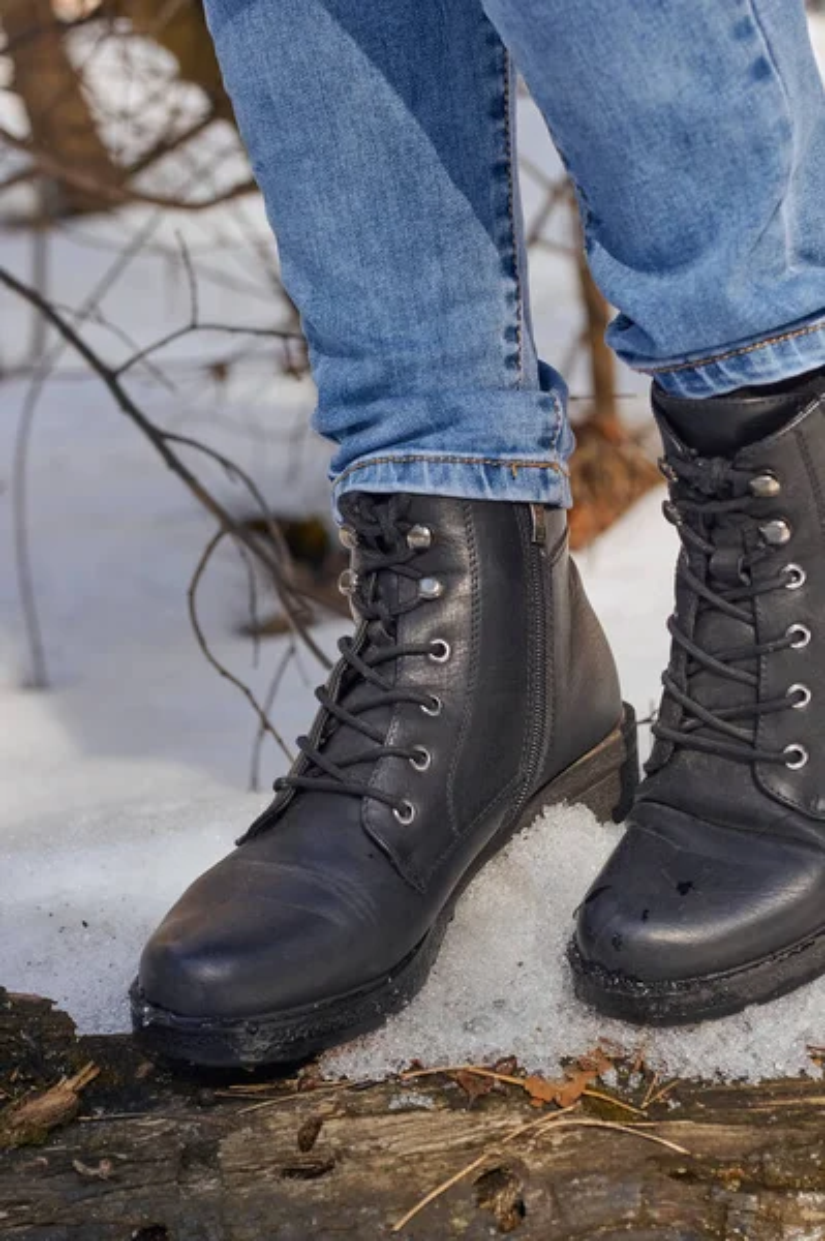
3D distance between the rubber boot sole at (408, 975) and the black leather boot at (398, 784) (mm): 85
depth at the rubber boot sole at (408, 975) (mm): 978
distance between the rolled jeans cuff at (462, 478) and the spot at (790, 747) (mm): 195
measured distance the spot at (776, 94) to the spot at (786, 971) (mm): 373
the rolled jeans cuff at (462, 478) distance from lens (mm): 1016
